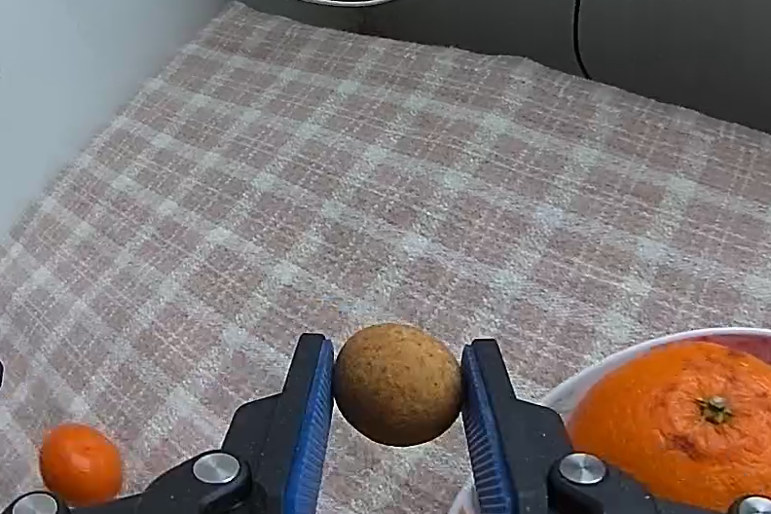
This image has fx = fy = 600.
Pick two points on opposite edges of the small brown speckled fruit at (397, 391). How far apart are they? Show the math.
Real span ≈ 2.4 cm
Edges: (397, 324), (397, 446)
Span in the image = 446 - 324 = 122 px
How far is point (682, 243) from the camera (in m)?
0.230
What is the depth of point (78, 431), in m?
0.205
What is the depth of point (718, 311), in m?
0.209
